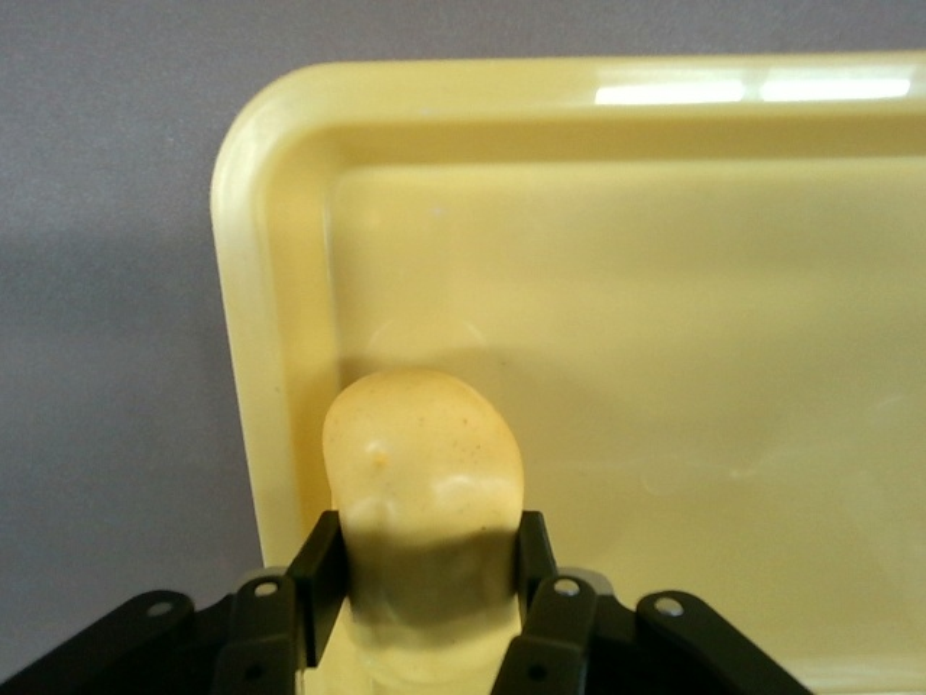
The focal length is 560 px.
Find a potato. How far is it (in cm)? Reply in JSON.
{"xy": [424, 478], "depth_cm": 14.4}
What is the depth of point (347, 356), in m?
0.19
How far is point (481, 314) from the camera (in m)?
0.18
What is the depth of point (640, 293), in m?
0.18
